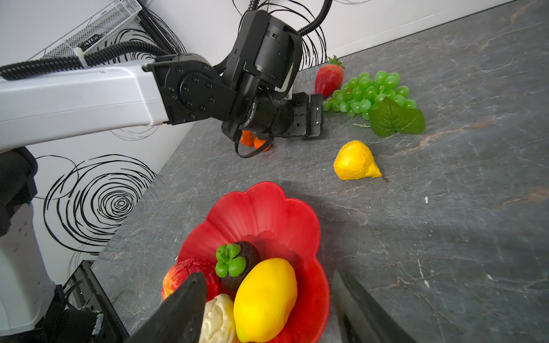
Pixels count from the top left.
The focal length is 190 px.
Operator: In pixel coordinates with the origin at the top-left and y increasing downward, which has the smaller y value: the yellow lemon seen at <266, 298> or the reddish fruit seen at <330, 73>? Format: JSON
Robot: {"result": "the reddish fruit"}
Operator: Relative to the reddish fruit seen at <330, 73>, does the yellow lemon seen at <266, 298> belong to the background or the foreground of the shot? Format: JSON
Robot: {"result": "the foreground"}
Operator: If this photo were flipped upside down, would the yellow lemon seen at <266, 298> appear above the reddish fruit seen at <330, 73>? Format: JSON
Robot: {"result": "yes"}
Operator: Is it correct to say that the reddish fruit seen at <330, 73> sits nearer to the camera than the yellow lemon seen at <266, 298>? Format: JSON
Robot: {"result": "no"}
